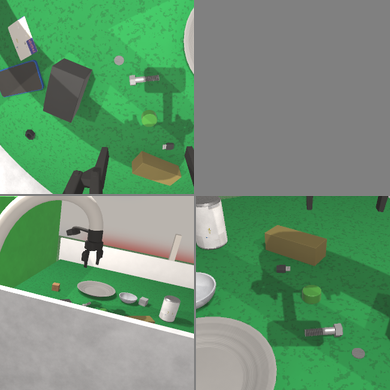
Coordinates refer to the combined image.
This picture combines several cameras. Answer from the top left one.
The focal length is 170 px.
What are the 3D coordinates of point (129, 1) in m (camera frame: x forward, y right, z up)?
(0.262, 0.050, 0.174)

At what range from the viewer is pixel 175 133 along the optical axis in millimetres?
365

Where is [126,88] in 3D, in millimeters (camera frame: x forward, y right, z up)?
(338, 60, 18)

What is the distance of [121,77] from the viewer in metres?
0.330

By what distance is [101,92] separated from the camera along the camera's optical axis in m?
0.353

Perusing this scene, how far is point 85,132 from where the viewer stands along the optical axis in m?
0.410

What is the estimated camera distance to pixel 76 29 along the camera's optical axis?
0.997 ft

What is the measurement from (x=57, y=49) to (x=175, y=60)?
0.239 metres

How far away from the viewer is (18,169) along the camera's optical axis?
1.765 feet

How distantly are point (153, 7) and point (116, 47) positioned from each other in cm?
10.3

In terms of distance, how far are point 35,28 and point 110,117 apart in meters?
0.258

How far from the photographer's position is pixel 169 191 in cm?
48.0

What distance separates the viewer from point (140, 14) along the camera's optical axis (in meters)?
0.269
